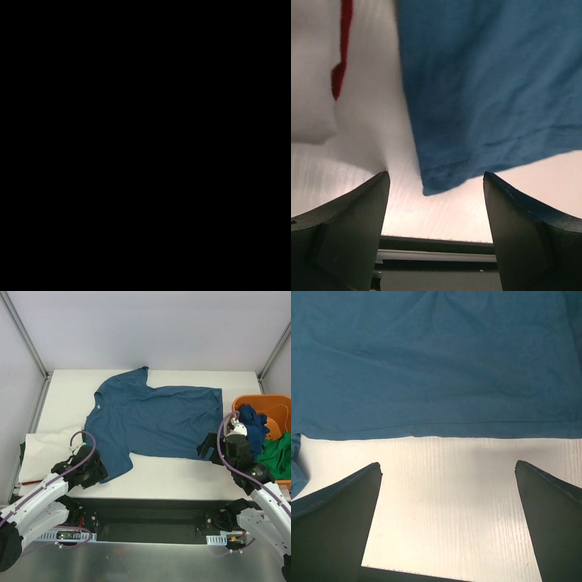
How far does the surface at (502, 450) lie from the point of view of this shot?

Approximately 10.4 in.

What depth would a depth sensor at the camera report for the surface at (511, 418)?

Approximately 10.2 in.

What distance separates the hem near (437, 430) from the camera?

Approximately 11.7 in.

